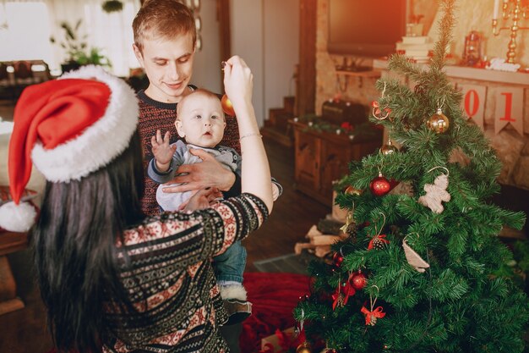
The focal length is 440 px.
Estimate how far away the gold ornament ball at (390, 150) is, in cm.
161.0
